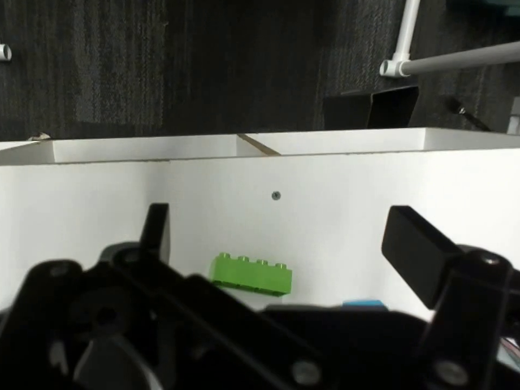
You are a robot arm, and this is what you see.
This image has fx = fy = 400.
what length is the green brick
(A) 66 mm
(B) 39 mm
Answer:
(A) 66 mm
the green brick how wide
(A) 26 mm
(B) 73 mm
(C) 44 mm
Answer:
(A) 26 mm
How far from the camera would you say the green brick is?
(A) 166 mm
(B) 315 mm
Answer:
(B) 315 mm
